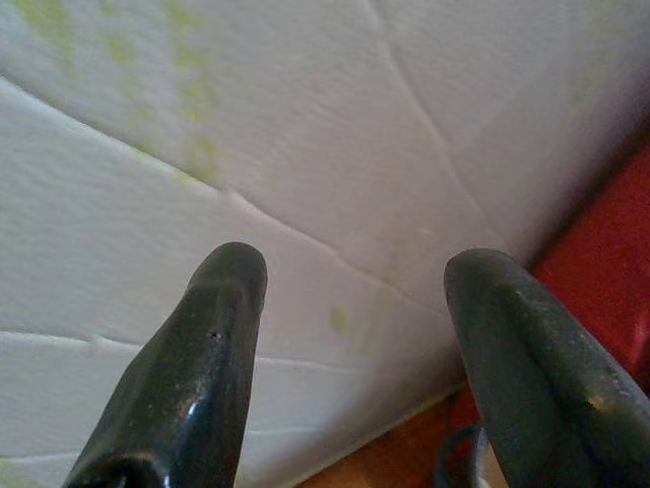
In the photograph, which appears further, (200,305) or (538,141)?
(538,141)

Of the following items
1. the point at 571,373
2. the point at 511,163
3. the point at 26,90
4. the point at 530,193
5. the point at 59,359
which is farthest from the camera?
the point at 530,193

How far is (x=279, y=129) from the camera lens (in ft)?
0.607

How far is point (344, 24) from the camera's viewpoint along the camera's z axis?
0.166m

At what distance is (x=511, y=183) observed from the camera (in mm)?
342

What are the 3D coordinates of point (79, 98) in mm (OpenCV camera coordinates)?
(-82, -50, 137)

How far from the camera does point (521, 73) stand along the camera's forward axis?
0.245 metres

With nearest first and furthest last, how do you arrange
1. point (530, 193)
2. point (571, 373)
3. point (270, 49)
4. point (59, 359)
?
point (571, 373) < point (270, 49) < point (59, 359) < point (530, 193)

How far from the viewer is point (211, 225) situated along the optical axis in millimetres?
204

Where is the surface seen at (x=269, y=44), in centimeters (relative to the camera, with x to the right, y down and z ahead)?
(-2.1, -7.7, 15.6)

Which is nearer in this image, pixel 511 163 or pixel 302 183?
pixel 302 183

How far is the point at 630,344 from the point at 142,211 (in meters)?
0.483

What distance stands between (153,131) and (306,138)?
0.069m

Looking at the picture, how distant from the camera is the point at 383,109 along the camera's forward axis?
208mm

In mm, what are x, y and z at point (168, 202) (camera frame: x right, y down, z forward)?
(-70, -19, 182)

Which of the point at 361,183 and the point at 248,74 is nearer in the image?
the point at 248,74

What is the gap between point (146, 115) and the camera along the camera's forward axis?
15.2 cm

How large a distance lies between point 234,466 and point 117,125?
12.8 centimetres

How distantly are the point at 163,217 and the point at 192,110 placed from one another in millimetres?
53

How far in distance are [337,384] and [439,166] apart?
30.1cm

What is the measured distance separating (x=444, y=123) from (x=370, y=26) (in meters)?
0.087

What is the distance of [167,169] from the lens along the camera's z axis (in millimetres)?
171

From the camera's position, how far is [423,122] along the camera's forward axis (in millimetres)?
230
